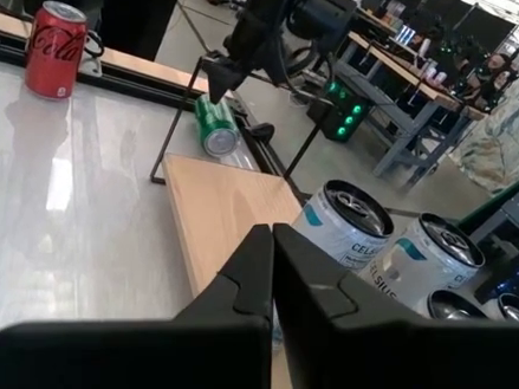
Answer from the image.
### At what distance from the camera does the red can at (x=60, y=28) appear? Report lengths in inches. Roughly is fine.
20 inches

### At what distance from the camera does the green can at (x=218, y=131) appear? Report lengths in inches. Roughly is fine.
24 inches

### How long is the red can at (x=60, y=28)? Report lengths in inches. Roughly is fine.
5 inches

